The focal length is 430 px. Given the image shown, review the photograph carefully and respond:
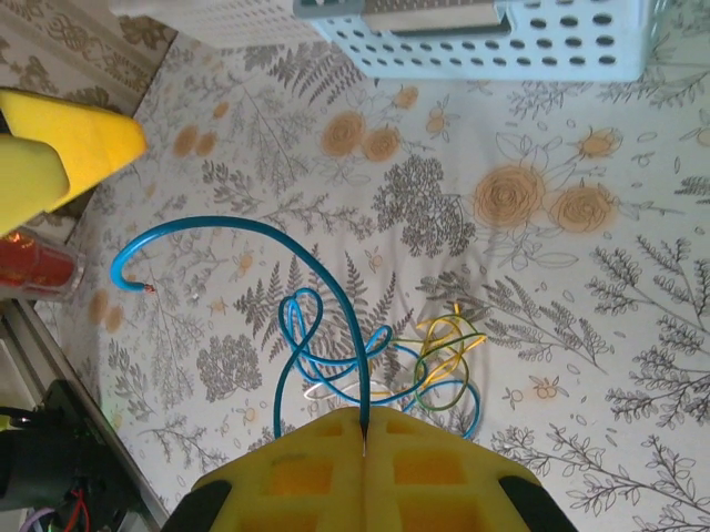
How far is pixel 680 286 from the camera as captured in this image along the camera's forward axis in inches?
7.80

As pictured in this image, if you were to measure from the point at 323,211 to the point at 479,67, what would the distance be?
14.5cm

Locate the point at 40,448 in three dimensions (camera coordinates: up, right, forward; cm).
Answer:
(-15.0, -26.1, 35.2)

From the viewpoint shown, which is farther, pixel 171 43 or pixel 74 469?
pixel 171 43

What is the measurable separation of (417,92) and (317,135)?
0.295ft

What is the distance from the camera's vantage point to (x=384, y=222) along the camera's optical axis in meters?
0.297

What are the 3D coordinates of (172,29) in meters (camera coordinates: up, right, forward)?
(0.339, -0.266, 0.614)

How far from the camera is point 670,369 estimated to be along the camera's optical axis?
191mm

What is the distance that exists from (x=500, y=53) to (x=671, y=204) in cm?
12.3

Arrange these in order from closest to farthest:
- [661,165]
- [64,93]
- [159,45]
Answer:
1. [661,165]
2. [64,93]
3. [159,45]

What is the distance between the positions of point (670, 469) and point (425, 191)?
0.634ft

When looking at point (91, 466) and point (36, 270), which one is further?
point (36, 270)

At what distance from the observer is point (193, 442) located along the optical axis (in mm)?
332

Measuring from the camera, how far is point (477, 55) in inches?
10.22

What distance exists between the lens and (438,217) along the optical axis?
27.6 cm

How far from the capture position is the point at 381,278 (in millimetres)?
285

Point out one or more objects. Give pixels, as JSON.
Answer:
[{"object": "blue wire", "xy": [358, 321]}]

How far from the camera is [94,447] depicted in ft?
1.256
